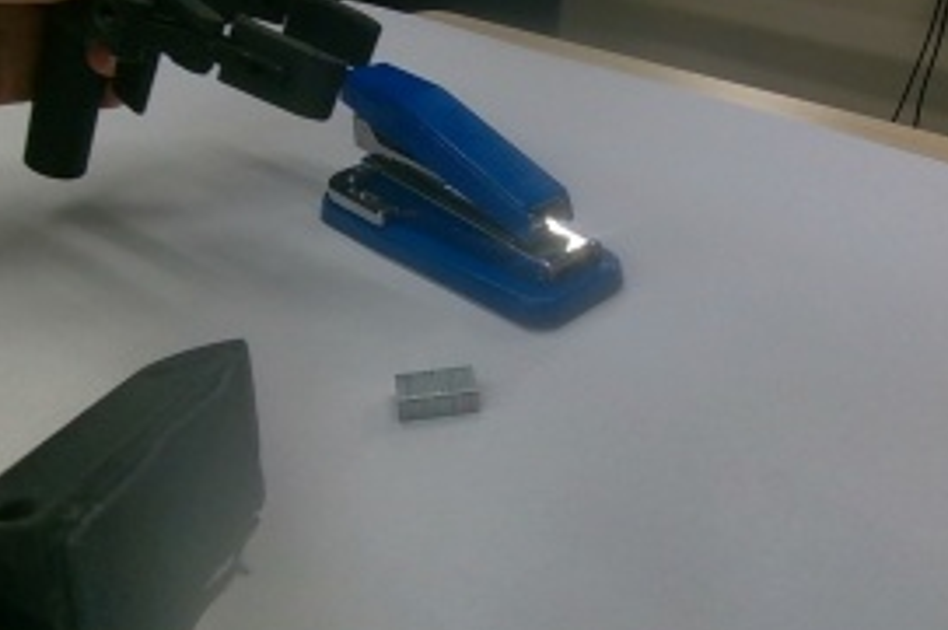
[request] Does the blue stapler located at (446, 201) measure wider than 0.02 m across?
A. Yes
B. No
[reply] A
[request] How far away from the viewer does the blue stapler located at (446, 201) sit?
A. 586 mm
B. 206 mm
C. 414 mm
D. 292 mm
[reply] D
